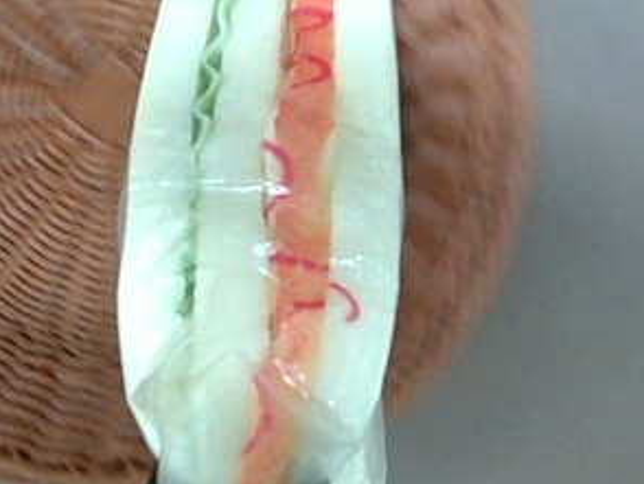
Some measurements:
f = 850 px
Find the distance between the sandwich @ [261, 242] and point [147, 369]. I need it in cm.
Approximately 3cm.
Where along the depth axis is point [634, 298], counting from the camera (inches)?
That's 13in.
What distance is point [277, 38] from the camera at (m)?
Point [277, 38] sits about 0.17m away.
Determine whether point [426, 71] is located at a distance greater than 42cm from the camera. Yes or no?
no
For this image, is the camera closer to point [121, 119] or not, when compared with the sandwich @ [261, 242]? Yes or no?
no
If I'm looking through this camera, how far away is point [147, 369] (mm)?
The depth is 138mm.
